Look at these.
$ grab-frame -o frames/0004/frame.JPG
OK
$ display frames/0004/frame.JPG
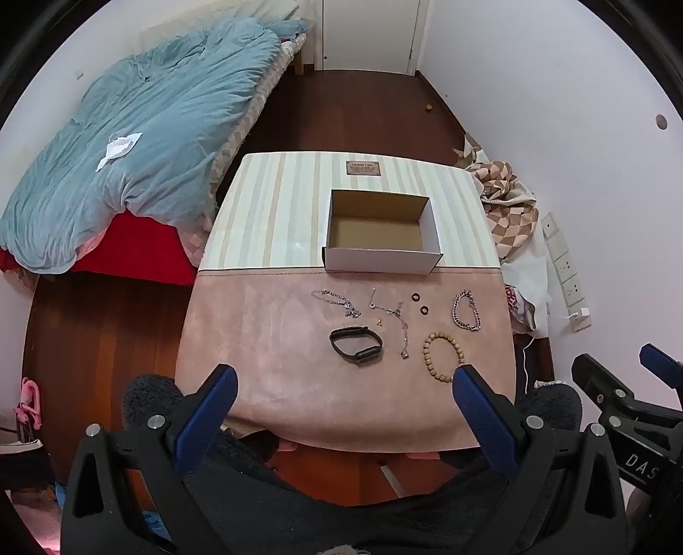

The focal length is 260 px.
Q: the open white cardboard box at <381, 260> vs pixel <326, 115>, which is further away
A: pixel <326, 115>
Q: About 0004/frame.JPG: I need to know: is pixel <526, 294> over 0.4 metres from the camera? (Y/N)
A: Y
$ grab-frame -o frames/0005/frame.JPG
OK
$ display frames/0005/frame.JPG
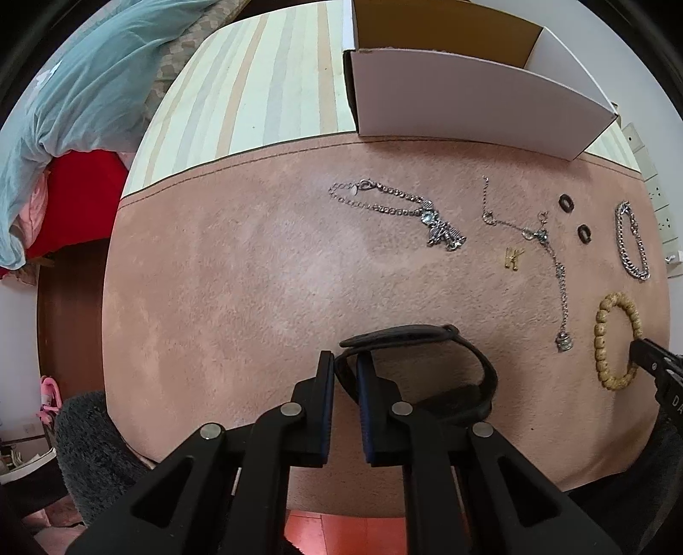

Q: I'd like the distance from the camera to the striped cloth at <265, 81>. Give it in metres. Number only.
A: 0.183
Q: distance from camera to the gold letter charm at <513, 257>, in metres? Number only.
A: 0.141
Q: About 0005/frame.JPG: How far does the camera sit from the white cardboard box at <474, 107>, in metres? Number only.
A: 0.119
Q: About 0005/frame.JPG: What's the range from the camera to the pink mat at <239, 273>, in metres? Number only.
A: 0.158
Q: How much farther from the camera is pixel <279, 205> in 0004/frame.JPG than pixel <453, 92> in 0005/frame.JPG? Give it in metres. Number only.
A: 0.377
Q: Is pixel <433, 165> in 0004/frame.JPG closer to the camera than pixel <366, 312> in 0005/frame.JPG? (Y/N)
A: N
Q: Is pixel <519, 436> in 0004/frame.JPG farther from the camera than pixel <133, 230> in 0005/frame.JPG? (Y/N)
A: N
